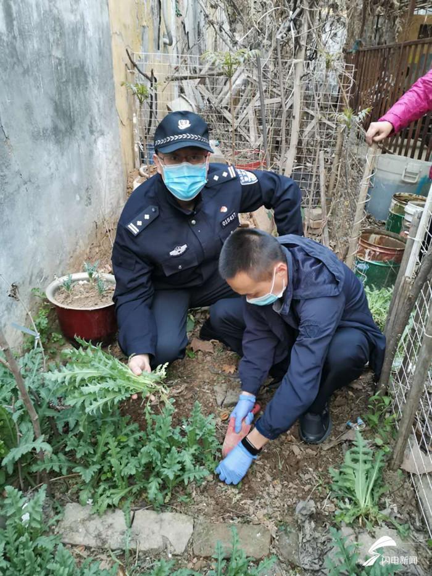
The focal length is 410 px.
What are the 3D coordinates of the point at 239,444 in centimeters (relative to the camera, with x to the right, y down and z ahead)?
(12, 84, 220)

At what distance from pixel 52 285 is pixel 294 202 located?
200 centimetres

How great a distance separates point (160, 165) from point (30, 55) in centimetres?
135

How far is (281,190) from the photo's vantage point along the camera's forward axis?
3166 mm

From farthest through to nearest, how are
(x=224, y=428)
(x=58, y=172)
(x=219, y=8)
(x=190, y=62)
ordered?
(x=190, y=62) > (x=219, y=8) > (x=58, y=172) > (x=224, y=428)

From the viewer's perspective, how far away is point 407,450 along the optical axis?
2271 millimetres

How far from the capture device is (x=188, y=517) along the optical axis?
2072 mm

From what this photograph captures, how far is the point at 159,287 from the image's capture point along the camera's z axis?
316 centimetres

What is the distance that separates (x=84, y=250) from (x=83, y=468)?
7.93 feet

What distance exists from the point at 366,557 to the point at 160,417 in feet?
3.80

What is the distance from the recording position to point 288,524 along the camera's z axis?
207 centimetres

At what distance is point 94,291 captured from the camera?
3303 millimetres

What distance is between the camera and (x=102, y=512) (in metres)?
2.02

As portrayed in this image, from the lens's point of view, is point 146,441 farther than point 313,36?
No

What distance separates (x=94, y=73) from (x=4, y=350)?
350cm

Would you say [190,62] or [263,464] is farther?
[190,62]

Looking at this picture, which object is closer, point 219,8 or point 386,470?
point 386,470

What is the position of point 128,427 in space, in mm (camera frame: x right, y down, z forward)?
(-465, 743, 2193)

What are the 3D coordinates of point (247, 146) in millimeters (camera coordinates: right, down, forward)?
(480, -2188, 6344)

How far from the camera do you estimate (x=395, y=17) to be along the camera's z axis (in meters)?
9.61

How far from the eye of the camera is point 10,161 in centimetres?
274

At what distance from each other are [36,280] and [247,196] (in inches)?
69.3

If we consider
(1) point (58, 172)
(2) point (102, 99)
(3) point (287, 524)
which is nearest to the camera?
(3) point (287, 524)
